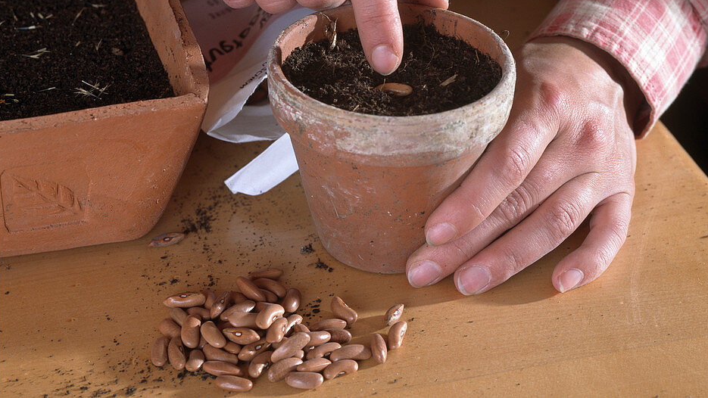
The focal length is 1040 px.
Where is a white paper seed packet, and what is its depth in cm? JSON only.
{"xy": [238, 82], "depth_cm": 55.3}
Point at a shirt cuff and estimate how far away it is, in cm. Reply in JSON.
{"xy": [634, 27], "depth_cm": 56.7}
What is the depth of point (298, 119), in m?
0.440
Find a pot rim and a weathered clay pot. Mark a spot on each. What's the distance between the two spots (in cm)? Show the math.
Pot rim: pixel (390, 119), depth ~ 42.4 cm
Weathered clay pot: pixel (384, 152), depth ~ 43.2 cm
Difference across the image ~ 1.4 cm
Depth difference = 43.2 - 42.4 = 0.8 cm
Straight-line distance = sqrt(difference across the image**2 + depth difference**2) = sqrt(1.4**2 + 0.8**2) = 1.6 cm
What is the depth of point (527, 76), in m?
0.516
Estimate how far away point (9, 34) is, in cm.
56.0
